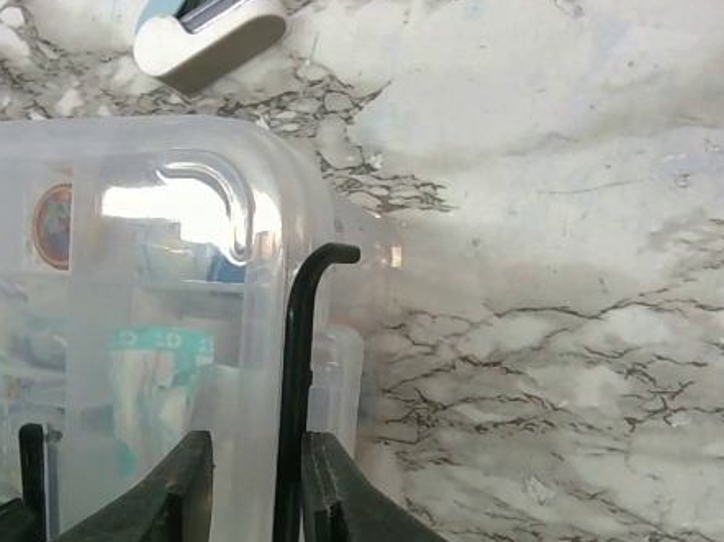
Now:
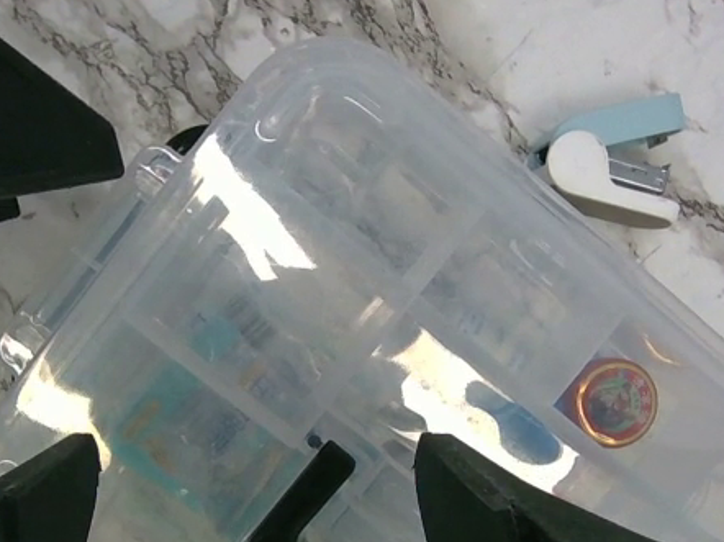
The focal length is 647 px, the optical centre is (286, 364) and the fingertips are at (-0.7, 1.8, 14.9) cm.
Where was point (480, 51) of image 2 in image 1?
[94, 31]
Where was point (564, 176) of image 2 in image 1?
[154, 64]
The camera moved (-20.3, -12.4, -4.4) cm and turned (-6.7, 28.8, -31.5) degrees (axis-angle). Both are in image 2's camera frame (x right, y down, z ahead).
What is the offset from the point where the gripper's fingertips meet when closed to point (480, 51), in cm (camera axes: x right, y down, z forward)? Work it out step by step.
Match in image 1: (94, 31)
Lens distortion: small
Corrected for the turn = (94, 31) rotated by (6.7, -28.8, 31.5) degrees = (-39, -347)
Disparity in x = -39 − 480 = -519 px
Pixels from centre = -39 − 286 = -325 px
Depth = (focal length × move right − pixels from centre × move ahead) ÷ disparity = (647 × (-20.3) − (-325) × (-4.4)) ÷ (-519) = (-13134.1 − 1430) ÷ (-519) = -14564.1 ÷ (-519) = 28.1 cm
Right of the camera ≈ 8.6 cm
Down from the camera ≈ -13.8 cm
Offset = (right, down, depth) − fingertips = (8.6, -13.8, 28.1) − (-0.7, 1.8, 14.9) = (9.3, -15.6, 13.2) cm
Would closing now pinch that exact spot? no
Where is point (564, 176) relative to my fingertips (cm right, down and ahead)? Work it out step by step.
Match in image 1: (154, 64)
Lens distortion: small
Corrected for the turn = (154, 64) rotated by (6.7, -28.8, 31.5) degrees = (13, -236)
Disparity in x = 13 − 564 = -551 px
Pixels from centre = 13 − 286 = -273 px
Depth = (focal length × move right − pixels from centre × move ahead) ÷ disparity = (647 × (-20.3) − (-273) × (-4.4)) ÷ (-551) = (-13134.1 − 1201.2) ÷ (-551) = -14335.3 ÷ (-551) = 26.0 cm
Right of the camera ≈ 11.3 cm
Down from the camera ≈ -7.7 cm
Offset = (right, down, depth) − fingertips = (11.3, -7.7, 26.0) − (-0.7, 1.8, 14.9) = (12.0, -9.5, 11.1) cm
Would closing now pinch that exact spot? no
